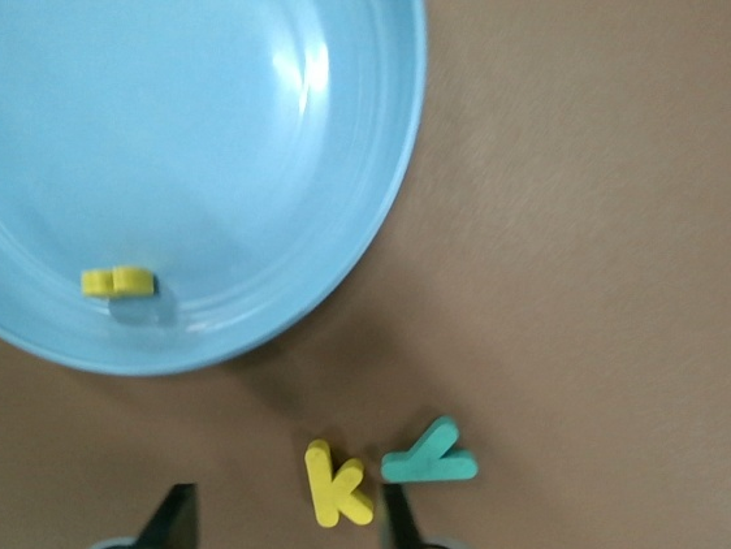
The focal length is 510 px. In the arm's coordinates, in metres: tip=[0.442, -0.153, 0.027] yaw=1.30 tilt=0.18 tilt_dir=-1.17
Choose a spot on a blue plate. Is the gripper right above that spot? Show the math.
Blue plate: at (215, 143)
Where the gripper would land: (302, 464)
Error right in the picture: about -0.029 m
Error up in the picture: about 0.120 m
Picture right, in the arm's axes = (cos(yaw), sin(yaw)) = (cos(1.30), sin(1.30)) = (0.267, 0.964)
Picture up, in the arm's axes = (-sin(yaw), cos(yaw)) = (-0.964, 0.267)
Move = error right * picture right + error up * picture up = -0.029 * (0.267, 0.964) + 0.120 * (-0.964, 0.267) = (-0.123, 0.004) m
New position = tip + move = (0.442, -0.153) + (-0.123, 0.004) = (0.319, -0.149) m
Distance to move = sqrt((-0.123)^2 + 0.004^2) = 0.123 m
Lined up (within 0.02 m)? 0.123 >= 0.02, so no
